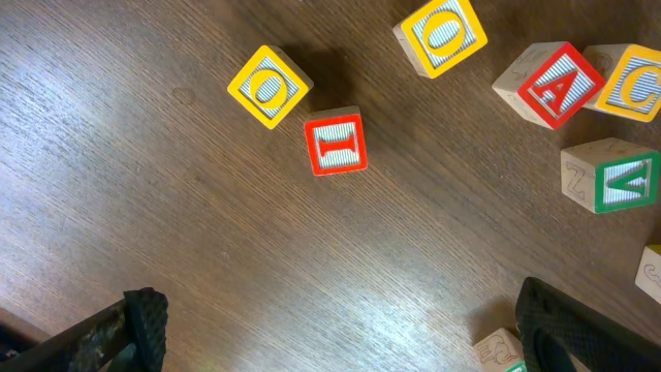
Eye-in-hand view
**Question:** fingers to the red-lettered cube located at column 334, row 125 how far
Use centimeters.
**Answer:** 10 centimeters in a straight line.

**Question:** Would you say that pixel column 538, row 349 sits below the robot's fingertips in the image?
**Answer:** Yes.

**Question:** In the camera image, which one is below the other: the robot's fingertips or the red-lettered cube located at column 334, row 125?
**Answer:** The robot's fingertips appear below the red-lettered cube located at column 334, row 125 in the camera image.

